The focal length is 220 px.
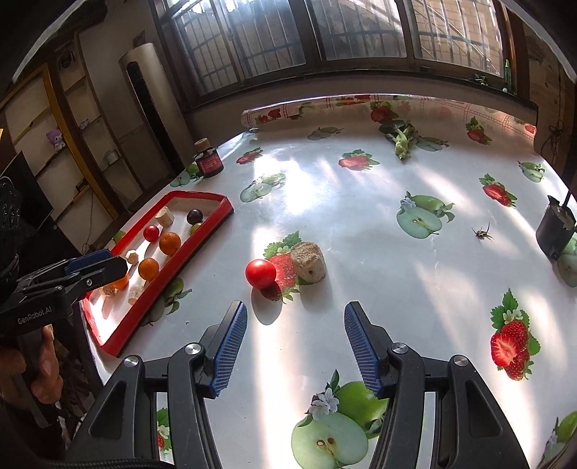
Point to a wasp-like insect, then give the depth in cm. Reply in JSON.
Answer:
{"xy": [481, 233], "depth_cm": 20.5}

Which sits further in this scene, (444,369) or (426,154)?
(426,154)

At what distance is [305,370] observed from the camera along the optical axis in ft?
0.551

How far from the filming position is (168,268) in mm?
262

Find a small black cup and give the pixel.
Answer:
(555, 230)

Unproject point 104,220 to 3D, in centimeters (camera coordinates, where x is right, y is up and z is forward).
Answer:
(-186.3, 27.5, 157.4)

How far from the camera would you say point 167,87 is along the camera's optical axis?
1.356 m

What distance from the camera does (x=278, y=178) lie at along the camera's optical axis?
392 mm

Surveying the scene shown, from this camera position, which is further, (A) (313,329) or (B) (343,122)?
(B) (343,122)

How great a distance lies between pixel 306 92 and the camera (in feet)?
3.868

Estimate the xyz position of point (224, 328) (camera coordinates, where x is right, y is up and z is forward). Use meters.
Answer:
(-0.031, -0.036, 0.092)

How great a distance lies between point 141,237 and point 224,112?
1676 millimetres

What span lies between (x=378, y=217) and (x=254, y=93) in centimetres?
159.9

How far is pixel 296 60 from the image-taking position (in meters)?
1.186

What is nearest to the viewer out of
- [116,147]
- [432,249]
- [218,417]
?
[218,417]

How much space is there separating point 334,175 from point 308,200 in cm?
7.8

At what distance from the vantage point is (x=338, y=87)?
1.058 meters

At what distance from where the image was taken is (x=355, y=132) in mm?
483

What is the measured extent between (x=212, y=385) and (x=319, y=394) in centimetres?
12.2
